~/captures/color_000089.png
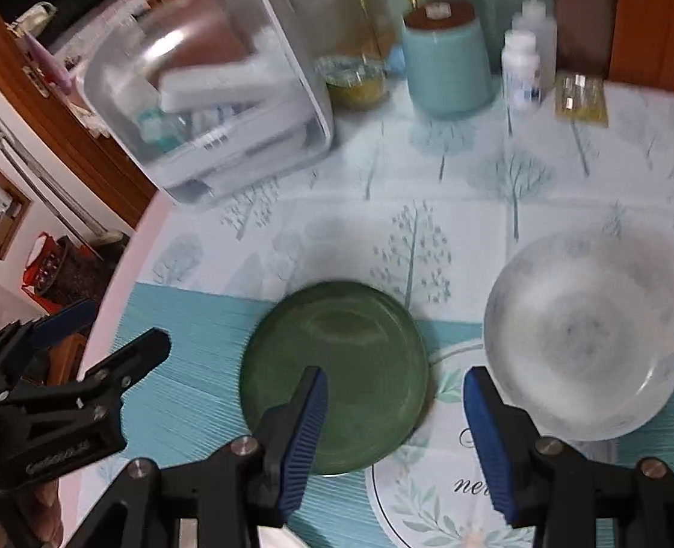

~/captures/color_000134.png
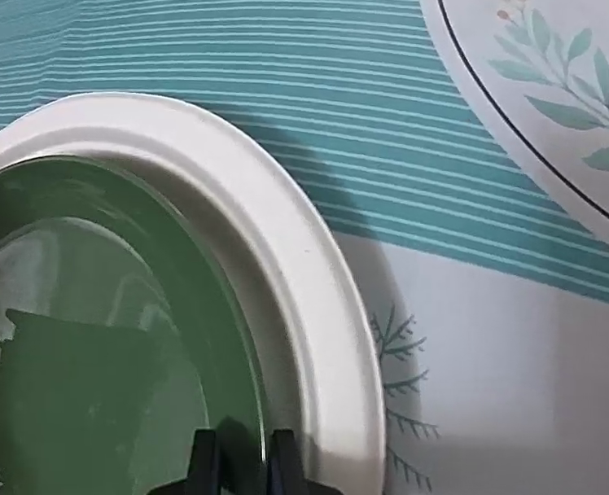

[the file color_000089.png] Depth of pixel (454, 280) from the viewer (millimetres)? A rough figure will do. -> Estimated at 324 millimeters.
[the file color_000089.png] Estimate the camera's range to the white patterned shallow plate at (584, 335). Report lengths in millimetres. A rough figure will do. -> That's 254 millimeters.
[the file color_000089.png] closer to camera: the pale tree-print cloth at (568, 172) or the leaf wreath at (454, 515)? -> It's the leaf wreath.
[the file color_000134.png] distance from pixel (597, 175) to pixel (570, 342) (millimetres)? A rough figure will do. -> I get 48 millimeters.
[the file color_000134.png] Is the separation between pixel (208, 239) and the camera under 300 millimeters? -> Yes
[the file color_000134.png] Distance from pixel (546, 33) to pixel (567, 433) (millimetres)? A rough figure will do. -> Approximately 120 millimeters.
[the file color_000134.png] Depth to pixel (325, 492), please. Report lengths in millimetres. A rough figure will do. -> It's about 91 millimeters away.
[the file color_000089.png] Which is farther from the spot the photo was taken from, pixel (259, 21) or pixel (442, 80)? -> Pixel (442, 80), I'd say.
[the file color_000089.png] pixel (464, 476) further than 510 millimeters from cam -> No
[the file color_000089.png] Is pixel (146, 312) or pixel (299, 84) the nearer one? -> It looks like pixel (299, 84) is nearer.
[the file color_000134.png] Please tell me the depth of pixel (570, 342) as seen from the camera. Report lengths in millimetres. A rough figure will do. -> Maybe 116 millimeters.
